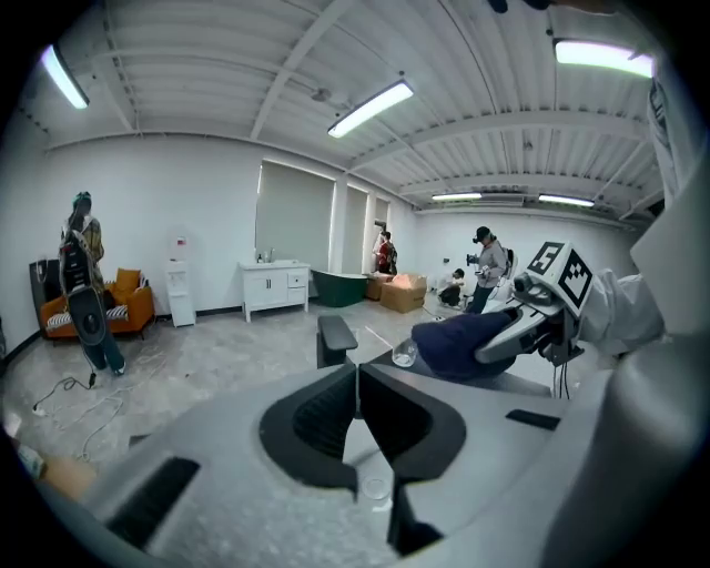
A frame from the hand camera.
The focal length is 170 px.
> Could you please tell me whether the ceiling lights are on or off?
The ceiling lights are on.
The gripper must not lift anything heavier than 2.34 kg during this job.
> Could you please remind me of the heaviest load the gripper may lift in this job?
The heaviest load the gripper may lift is 2.34 kg.
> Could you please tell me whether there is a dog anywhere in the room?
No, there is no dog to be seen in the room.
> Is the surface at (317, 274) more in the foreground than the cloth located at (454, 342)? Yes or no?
no
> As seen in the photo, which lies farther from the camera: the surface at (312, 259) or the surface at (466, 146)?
surface at (312, 259)
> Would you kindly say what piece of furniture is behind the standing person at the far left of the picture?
It is an orange sofa.
